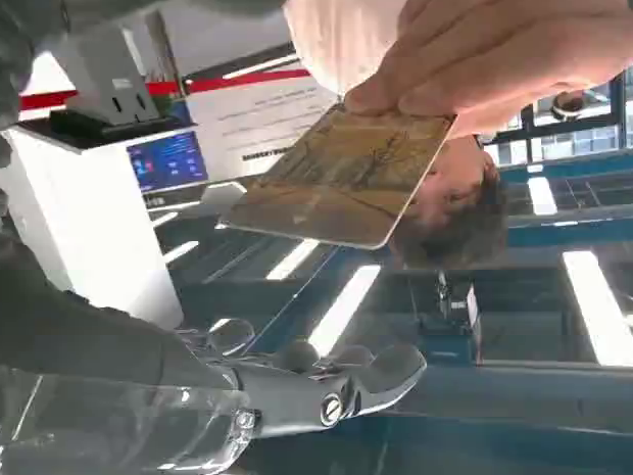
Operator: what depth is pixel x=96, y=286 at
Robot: Roughly 3.14 m from the viewpoint.
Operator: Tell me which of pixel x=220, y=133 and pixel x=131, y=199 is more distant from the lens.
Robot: Looks like pixel x=220, y=133.
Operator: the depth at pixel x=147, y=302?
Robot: I'd estimate 3.50 m.
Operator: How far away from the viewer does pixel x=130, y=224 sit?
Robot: It's about 3.49 m away.
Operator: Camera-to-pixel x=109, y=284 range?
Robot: 3.24 m.
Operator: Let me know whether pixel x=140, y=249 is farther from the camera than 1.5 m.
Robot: Yes.
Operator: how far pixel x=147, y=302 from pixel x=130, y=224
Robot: Just about 0.64 m.
